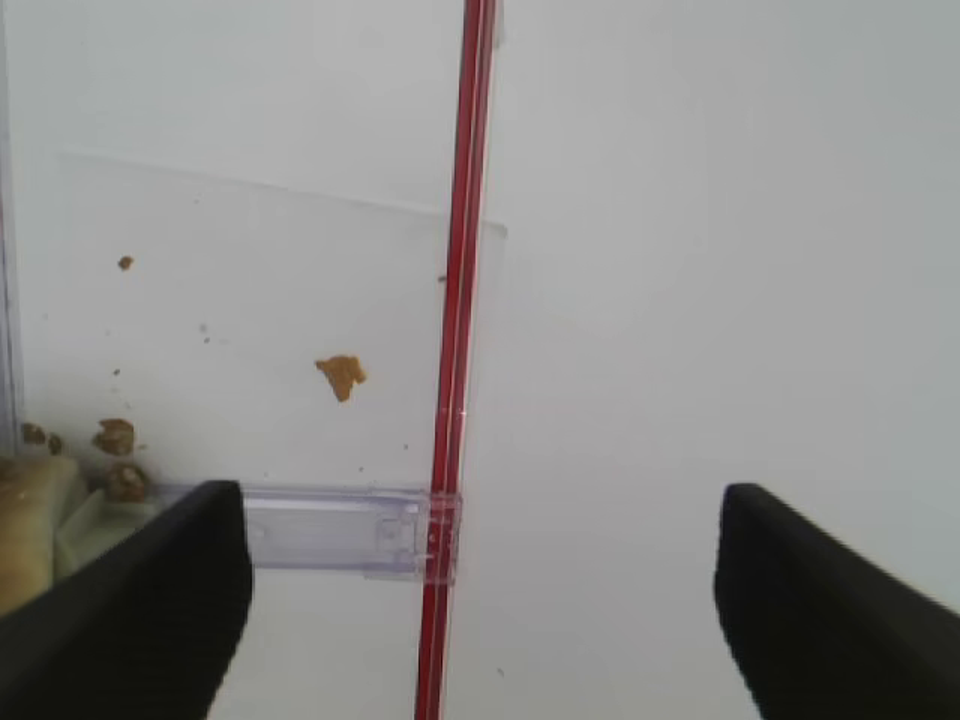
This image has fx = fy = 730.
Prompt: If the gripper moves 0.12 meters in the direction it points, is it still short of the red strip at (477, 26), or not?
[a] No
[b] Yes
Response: b

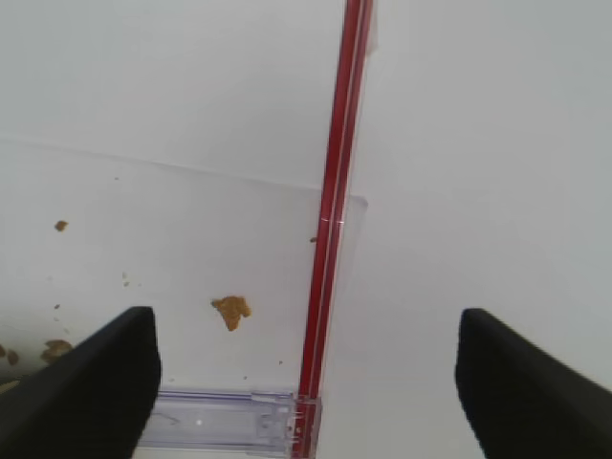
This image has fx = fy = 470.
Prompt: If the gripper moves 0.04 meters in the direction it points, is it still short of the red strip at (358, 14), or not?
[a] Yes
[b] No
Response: a

